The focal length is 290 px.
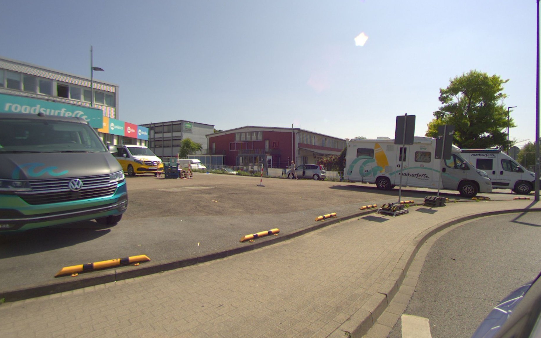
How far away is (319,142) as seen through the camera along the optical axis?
57369 millimetres

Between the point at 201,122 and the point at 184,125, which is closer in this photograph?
the point at 184,125

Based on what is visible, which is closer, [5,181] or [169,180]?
[5,181]

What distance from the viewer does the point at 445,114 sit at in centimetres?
3746

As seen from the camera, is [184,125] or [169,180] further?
[184,125]

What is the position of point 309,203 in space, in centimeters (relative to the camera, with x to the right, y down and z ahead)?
(120, 101, 881)

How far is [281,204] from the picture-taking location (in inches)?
322

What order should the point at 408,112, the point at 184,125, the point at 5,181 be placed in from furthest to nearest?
the point at 184,125, the point at 408,112, the point at 5,181

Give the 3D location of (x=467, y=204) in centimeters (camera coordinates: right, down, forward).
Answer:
(754, 132, 1116)

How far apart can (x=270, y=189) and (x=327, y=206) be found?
3230 mm

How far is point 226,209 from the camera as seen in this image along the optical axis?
714 cm

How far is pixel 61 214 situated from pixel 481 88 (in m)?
43.9

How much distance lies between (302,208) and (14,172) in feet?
20.0

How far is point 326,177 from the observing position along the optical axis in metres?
28.0

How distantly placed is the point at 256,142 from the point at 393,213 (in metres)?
46.4

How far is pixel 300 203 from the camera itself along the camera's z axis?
8553 millimetres

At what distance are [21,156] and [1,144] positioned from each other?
160 centimetres

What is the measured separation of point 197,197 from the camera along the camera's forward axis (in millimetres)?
8208

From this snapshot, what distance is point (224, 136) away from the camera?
192 ft

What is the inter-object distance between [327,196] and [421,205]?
331cm

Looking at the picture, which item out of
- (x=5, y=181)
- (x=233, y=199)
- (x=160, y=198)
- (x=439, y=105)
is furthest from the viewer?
(x=439, y=105)

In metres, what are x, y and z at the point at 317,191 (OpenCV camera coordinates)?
(2.05, 0.94, 12.61)

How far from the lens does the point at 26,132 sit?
6782 mm
